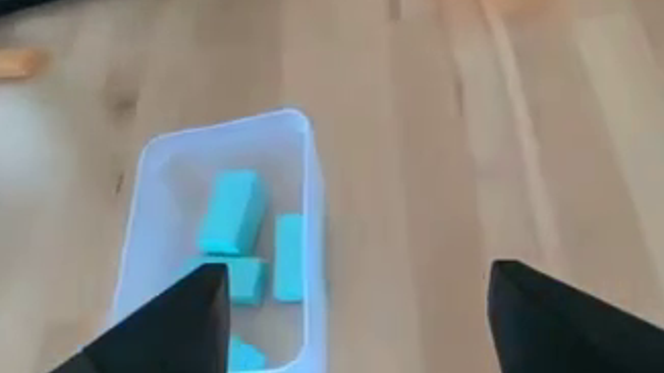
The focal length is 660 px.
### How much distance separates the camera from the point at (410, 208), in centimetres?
47.2

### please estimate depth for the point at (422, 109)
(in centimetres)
52.1

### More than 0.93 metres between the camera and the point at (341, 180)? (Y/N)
N

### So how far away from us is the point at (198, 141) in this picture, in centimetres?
48.3

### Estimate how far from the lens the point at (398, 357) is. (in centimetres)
41.3

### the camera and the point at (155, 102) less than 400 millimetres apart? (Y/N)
N

